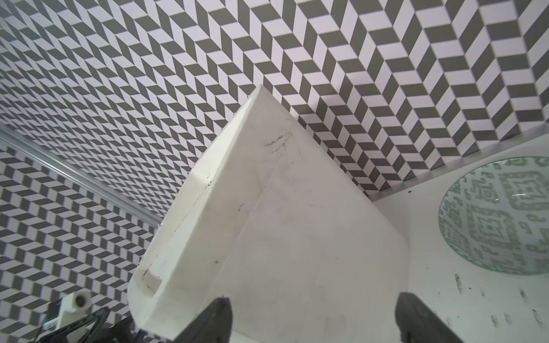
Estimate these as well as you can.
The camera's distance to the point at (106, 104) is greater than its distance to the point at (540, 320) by 13.4 in.
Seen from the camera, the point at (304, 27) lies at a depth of 11.2 in.
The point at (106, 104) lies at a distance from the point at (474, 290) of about 27.2 in.
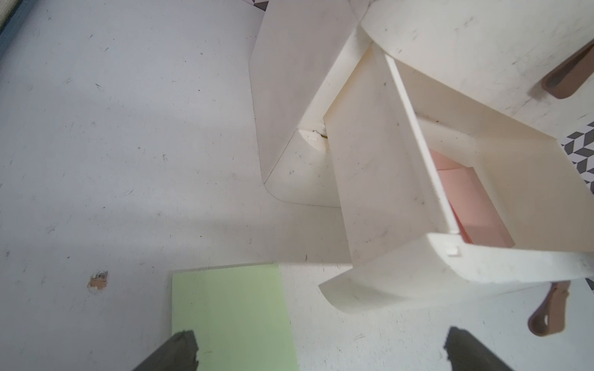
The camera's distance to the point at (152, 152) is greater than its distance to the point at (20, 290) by 2.7 in.
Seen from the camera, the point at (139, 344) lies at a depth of 6.2 in.
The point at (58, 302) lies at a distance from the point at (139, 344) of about 2.0 in.
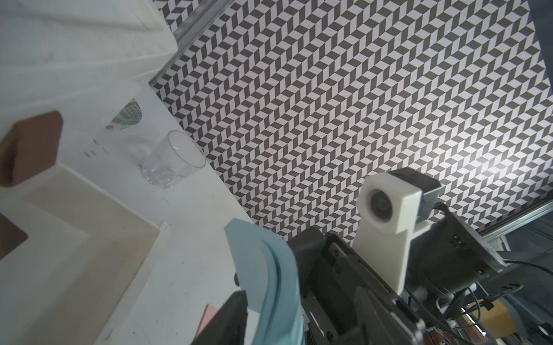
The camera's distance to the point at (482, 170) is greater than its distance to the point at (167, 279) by 12.5 in.
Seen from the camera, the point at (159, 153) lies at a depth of 14.7 in.
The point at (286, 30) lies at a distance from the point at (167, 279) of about 25.4 in.
